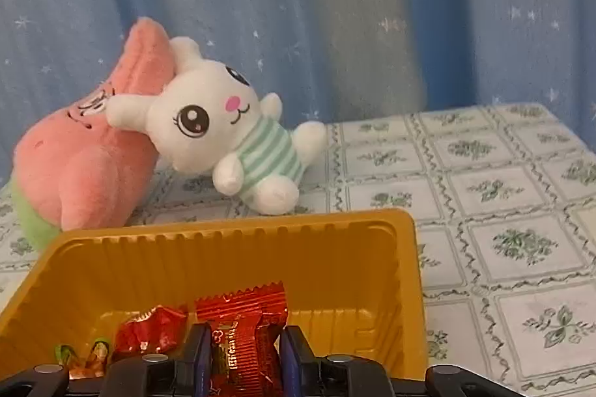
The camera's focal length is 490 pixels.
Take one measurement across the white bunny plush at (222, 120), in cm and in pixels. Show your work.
Real span ≈ 10.1 cm
Endpoints: (188, 173), (247, 82)
Span in the image = √((247 − 188)² + (173 − 82)²) = 108 px
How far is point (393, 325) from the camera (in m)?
0.25
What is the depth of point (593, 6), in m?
0.48
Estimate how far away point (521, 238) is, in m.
0.34
